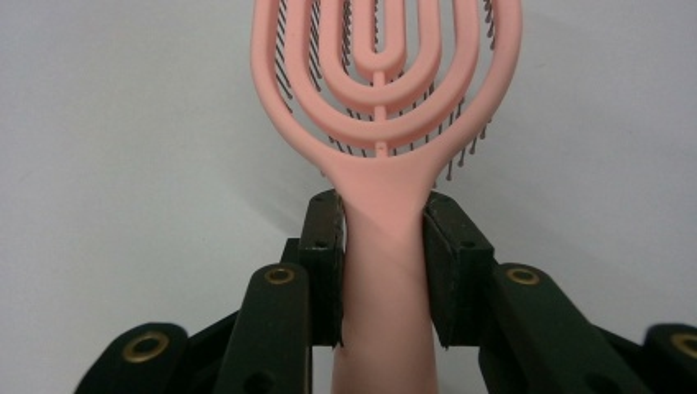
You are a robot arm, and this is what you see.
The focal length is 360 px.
From the lens, the surface at (411, 309) is about eight centimetres away.
From the surface at (32, 17) to the surface at (390, 27) it is twenty-five centimetres.
Between the surface at (643, 245) and the surface at (204, 373), the lens is nearest to the surface at (204, 373).
Comparing how far the surface at (32, 17) and the surface at (109, 140) are from the camera, the nearer is the surface at (109, 140).
Between the surface at (390, 27) and the surface at (666, 207), the one that comes first in depth is the surface at (390, 27).
